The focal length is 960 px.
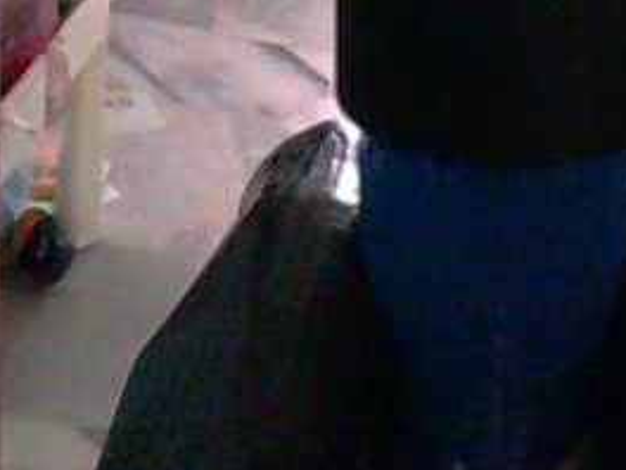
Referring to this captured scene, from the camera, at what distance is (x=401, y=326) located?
7.0cm

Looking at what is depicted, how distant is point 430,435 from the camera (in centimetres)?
7.5

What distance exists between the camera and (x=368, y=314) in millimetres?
70

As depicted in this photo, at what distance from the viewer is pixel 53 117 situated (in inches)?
35.95
